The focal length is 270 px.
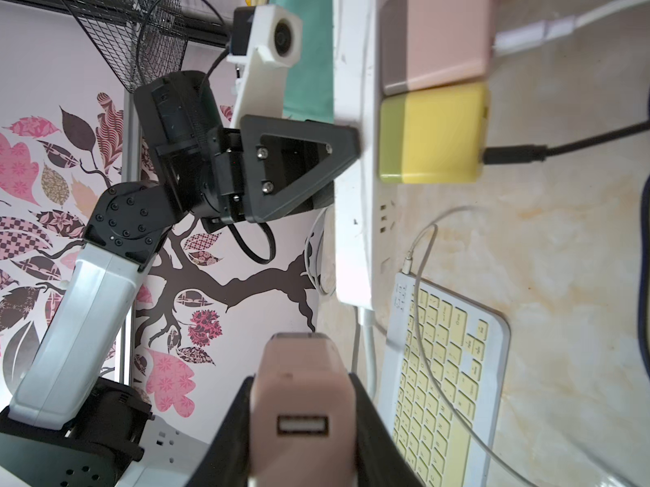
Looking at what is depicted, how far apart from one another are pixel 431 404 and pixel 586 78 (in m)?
0.28

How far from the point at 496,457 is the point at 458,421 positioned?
0.130 feet

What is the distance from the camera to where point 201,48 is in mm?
578

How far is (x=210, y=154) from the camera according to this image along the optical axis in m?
0.20

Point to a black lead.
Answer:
[517, 154]

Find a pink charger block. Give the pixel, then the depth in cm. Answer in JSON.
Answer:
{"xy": [302, 380], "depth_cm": 6.7}

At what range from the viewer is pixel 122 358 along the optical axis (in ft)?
1.85

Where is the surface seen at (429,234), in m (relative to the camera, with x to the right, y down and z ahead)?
(0.114, -0.010, 0.319)

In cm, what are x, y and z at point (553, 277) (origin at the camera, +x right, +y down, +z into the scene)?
(15.3, 2.1, 20.5)

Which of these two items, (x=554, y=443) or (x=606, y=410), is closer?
(x=606, y=410)

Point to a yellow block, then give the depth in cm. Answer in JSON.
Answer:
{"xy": [431, 134], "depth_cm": 13.7}

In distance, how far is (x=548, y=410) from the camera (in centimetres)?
20.4

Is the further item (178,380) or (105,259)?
(178,380)

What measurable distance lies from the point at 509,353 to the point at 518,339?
0.045 ft

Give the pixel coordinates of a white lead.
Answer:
(529, 30)

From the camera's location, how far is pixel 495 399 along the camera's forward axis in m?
0.24

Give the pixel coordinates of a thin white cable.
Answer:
(408, 263)

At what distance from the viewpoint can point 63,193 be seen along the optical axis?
52.2 centimetres

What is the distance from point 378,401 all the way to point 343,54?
1.268ft

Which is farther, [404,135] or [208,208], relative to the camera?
[208,208]

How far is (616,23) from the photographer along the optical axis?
7.06 inches

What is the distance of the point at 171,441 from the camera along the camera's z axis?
1.065ft
